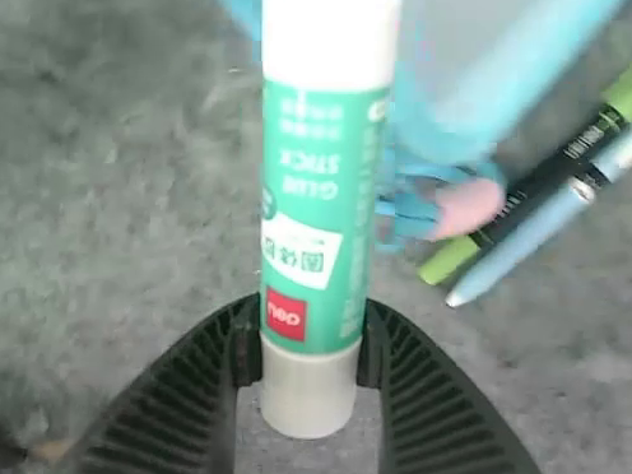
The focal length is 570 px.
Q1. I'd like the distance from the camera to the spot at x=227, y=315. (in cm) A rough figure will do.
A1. That's 12 centimetres.

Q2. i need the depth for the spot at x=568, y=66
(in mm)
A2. Depth: 224 millimetres.

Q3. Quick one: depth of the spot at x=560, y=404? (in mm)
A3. The camera is 258 millimetres from the spot at x=560, y=404.

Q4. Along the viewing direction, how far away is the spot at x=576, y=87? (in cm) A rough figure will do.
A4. That's 23 centimetres.

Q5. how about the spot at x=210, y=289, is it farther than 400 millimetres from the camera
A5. no

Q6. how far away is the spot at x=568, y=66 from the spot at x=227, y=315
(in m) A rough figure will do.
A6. approx 0.18 metres

